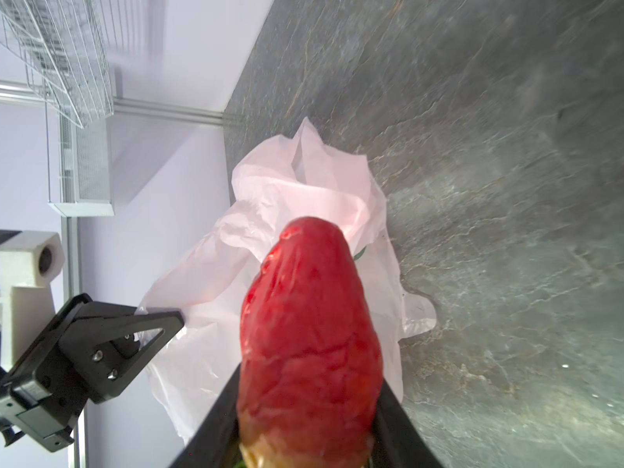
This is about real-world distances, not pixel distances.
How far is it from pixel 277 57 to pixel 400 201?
1.166 feet

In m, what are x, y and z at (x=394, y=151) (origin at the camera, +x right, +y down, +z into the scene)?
(0.079, -0.075, 0.254)

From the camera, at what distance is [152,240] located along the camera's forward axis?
0.73 meters

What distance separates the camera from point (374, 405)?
6.8 cm

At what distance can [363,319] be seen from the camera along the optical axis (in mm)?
74

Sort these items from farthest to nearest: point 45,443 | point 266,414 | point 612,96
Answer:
point 45,443 > point 612,96 > point 266,414

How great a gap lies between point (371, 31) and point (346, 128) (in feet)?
0.30

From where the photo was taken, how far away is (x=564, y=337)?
16.2cm

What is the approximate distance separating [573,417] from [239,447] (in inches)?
7.91

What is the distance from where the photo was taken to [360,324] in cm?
7.3

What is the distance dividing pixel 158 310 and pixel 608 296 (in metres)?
0.31

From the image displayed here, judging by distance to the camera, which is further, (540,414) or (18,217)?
(18,217)

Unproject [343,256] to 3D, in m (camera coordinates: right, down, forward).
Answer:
(0.009, 0.006, 0.080)

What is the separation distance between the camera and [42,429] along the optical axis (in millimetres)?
193

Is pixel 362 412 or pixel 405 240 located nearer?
pixel 362 412

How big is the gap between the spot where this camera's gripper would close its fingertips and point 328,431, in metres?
0.03

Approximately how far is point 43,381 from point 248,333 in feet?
0.73

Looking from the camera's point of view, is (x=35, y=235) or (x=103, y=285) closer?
(x=35, y=235)

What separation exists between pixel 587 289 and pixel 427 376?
139 mm

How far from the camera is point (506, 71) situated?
0.568ft

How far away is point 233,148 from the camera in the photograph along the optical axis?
71.5 centimetres

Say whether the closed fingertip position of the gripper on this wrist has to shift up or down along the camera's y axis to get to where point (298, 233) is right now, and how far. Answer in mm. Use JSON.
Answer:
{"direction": "up", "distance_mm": 48}

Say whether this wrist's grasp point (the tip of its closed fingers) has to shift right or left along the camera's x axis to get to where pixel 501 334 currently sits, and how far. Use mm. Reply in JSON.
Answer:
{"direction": "right", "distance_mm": 136}

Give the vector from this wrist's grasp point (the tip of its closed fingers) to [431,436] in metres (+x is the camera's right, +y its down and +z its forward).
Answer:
(0.111, 0.123, 0.150)

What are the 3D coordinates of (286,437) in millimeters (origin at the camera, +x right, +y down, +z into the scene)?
(-6, 45, 64)

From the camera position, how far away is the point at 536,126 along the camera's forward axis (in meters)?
0.16

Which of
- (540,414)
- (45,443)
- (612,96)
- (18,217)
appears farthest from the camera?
(18,217)
